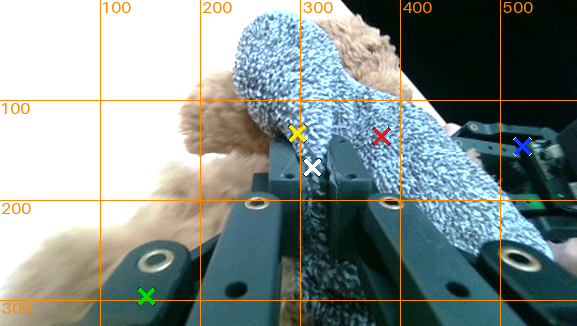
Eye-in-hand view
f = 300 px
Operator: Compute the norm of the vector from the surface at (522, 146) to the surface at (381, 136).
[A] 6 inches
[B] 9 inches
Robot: [A]
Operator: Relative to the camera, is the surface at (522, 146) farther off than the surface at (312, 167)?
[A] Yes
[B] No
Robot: [A]
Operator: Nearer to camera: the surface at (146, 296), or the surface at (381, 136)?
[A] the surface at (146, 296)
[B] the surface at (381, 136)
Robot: [A]
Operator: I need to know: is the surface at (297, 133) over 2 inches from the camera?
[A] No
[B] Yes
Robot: [B]
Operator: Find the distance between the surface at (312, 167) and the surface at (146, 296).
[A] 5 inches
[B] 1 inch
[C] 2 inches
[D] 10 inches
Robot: [C]
